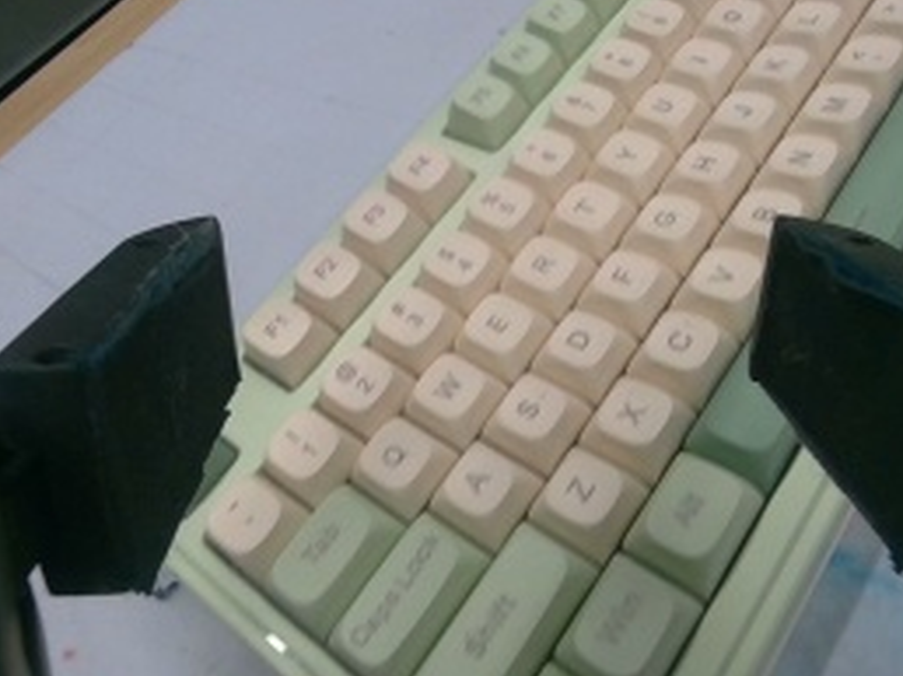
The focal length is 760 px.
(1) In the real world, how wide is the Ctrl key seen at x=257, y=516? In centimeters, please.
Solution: Close to 2 centimeters.
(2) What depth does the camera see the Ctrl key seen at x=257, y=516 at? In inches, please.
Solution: Close to 6 inches.
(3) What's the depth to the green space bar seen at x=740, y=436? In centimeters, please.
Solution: The green space bar seen at x=740, y=436 sits about 14 centimeters away.
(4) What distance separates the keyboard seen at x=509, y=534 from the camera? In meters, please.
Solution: It's roughly 0.15 meters from the lens.
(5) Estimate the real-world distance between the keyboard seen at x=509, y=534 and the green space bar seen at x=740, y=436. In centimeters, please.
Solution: approx 5 centimeters
